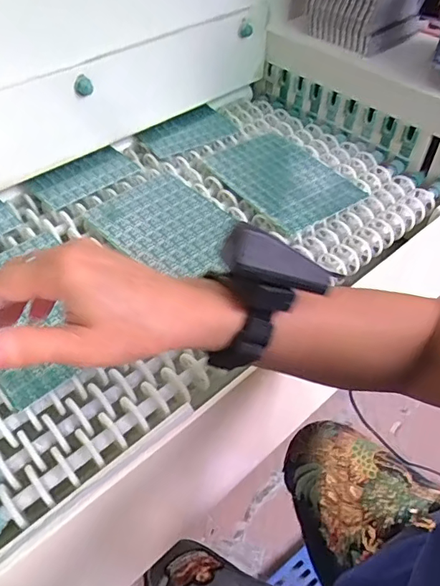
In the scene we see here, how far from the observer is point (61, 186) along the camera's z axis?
0.635 m

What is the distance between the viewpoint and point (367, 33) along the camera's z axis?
2.265 feet

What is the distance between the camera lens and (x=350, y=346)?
0.328 metres

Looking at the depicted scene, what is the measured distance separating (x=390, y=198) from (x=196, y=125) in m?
0.323

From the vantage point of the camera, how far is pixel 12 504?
0.367 m

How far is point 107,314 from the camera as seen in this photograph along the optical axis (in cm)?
24.3

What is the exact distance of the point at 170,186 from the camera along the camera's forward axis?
63.6 centimetres

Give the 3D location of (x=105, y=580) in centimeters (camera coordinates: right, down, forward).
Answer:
(-14.6, 36.8, 59.3)

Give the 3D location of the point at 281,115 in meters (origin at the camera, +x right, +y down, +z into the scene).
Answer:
(0.104, -0.298, 0.780)

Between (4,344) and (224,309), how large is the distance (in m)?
0.121

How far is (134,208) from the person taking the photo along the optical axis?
601mm

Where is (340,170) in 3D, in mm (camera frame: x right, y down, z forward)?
(173, -176, 666)

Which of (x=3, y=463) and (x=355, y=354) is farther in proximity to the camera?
(x=3, y=463)

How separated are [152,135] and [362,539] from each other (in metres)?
0.632

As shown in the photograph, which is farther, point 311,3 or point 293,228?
point 311,3

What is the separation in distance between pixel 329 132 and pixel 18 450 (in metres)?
0.636

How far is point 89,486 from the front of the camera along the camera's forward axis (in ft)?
1.245

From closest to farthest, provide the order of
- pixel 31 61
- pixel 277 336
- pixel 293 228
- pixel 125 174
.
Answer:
pixel 277 336
pixel 293 228
pixel 125 174
pixel 31 61

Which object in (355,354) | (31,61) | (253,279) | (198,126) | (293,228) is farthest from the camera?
(31,61)

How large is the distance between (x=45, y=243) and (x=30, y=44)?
2.093 feet

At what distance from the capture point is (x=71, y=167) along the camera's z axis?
0.666 m

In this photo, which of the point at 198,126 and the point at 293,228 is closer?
the point at 293,228

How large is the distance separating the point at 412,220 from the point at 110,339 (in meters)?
0.501
